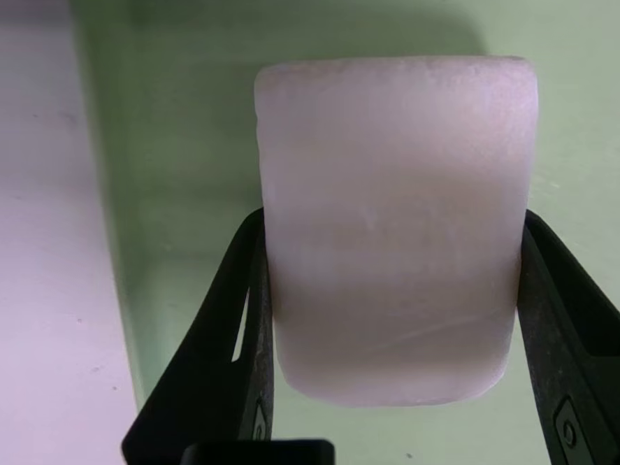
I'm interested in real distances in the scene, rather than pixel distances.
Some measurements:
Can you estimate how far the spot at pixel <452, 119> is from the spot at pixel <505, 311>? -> 48mm
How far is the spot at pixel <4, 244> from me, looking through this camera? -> 144mm
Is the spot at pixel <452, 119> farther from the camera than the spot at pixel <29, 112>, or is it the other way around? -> The spot at pixel <29, 112>
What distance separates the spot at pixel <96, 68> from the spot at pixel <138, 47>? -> 13mm
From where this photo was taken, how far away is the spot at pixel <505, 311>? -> 106mm
